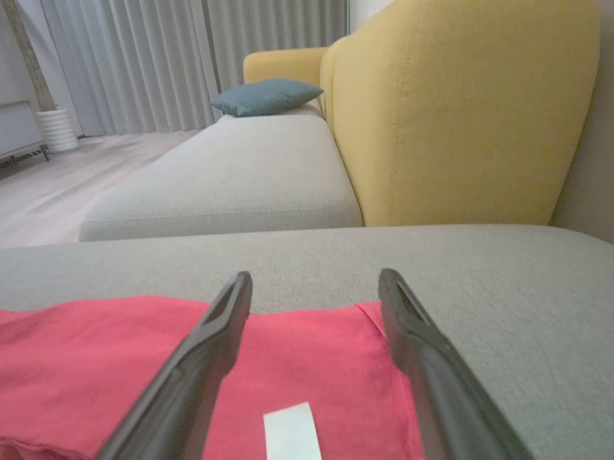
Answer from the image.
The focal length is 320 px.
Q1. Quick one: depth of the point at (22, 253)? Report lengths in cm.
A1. About 40.9 cm.

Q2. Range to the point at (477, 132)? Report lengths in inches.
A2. About 18.0 in from the camera.

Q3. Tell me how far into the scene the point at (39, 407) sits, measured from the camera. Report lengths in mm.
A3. It's 155 mm away.

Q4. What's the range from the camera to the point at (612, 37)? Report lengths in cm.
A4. I'd say 43.5 cm.

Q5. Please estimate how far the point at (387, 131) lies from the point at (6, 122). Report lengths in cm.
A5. About 303.6 cm.

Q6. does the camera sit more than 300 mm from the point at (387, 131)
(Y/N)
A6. Y

